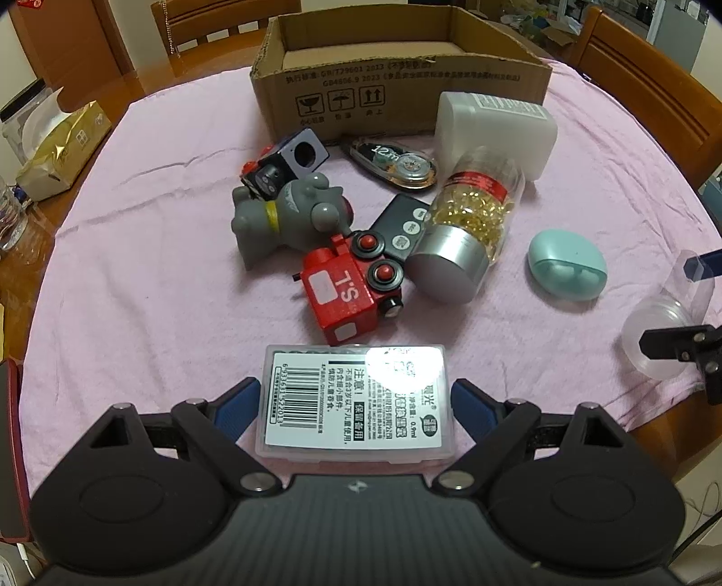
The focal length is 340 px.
Please determine how far apart the black remote at x=402, y=225 and the capsule bottle at x=469, y=225 are. No need to be exact. Say it as you would aloud.
six centimetres
Please determine how far apart the red toy train at x=348, y=289 and the white container at x=496, y=131 are. No need to be exact. Say it as you would aloud.
fifteen centimetres
Please determine how far apart the tape dispenser at x=396, y=162 and the grey toy animal at x=288, y=216 are. No need to be exact. Say it as you would aloud.
ten centimetres
Please determine how far apart the open cardboard box at x=402, y=85 and point x=373, y=368 are. No need to be exact. Say it as you would aloud.
twenty-one centimetres
Please determine how far apart the teal case at x=566, y=264 and the pink cloth at x=159, y=270 are. No need to be exact. Say it as you would aloud.
twenty-seven centimetres
Please determine how far apart point x=566, y=273 and the barcode label at x=354, y=404 are. No need to be exact. Say it as you would aloud.
fifteen centimetres
In terms of distance from the camera, does the red toy train at x=348, y=289 exceed the white container at x=496, y=131?
no
